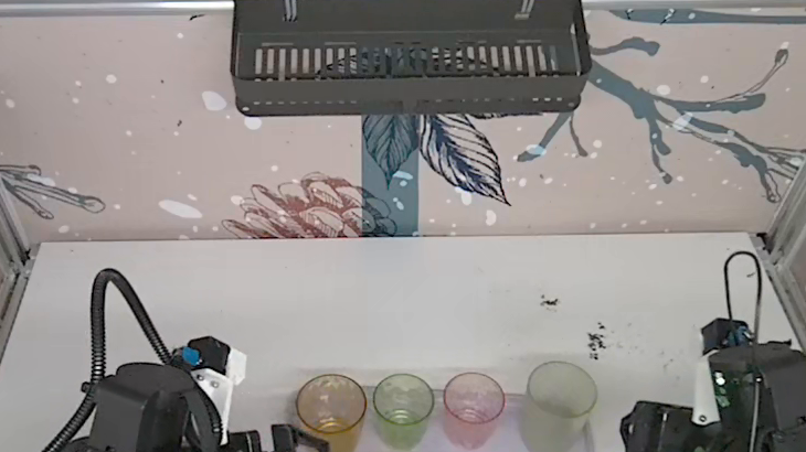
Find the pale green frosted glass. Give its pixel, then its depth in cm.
(560, 396), 93.1 cm
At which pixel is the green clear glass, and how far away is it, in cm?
(403, 404), 100.2 cm
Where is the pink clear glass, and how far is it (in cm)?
(475, 404), 101.9 cm
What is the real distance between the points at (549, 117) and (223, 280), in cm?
53.4
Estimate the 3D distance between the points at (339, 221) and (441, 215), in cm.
15.7
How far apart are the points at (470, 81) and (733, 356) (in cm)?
58.5
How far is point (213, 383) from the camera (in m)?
0.684
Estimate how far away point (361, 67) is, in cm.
107.1
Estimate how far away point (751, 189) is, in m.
1.204
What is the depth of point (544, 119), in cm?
111.7
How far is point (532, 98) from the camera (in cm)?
92.0
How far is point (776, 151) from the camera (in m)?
1.153
